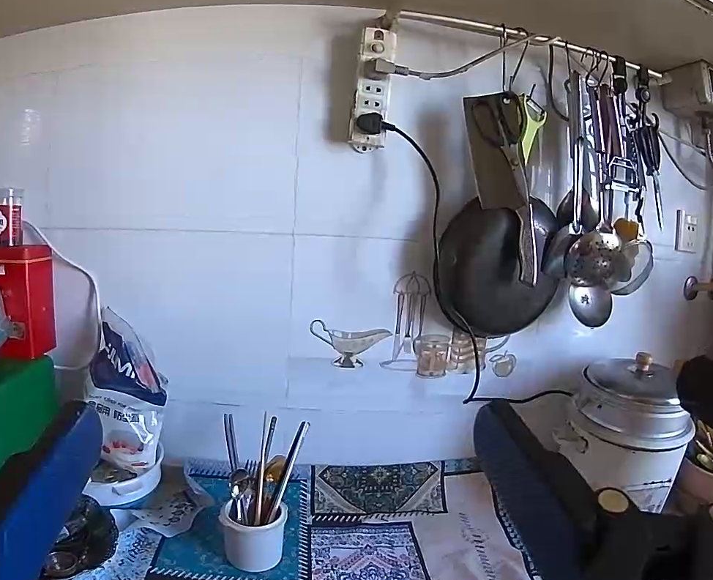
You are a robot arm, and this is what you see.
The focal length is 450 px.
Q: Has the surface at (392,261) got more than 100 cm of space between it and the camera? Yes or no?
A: no
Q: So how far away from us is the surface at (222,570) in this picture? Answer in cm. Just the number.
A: 53.9
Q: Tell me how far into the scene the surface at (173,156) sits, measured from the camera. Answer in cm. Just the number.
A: 65.3
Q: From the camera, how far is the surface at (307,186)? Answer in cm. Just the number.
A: 68.8
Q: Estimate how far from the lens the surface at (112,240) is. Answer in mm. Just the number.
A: 663
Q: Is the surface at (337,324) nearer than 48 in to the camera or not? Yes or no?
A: yes
